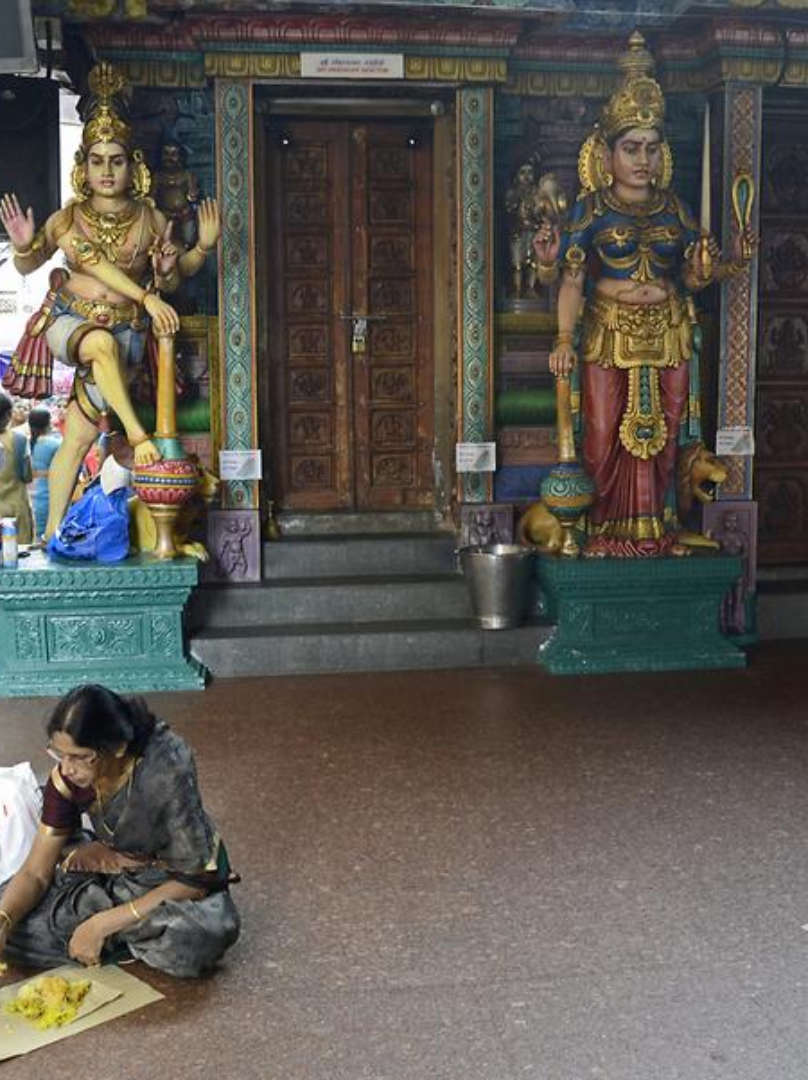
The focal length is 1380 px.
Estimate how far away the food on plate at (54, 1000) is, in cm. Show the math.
Edge pixels: (10, 1002), (84, 1002)
Physical size ≈ 19.7 cm
Size in pixels = 84 - 10 = 74 px
Depth = focal length · physical size / size in pixels = 1380 · 19.7 / 74 = 367.4 cm
